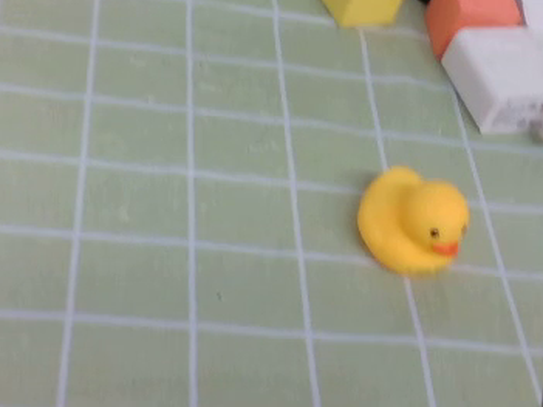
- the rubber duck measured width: 4.8 cm.
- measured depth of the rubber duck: 38.7 cm.
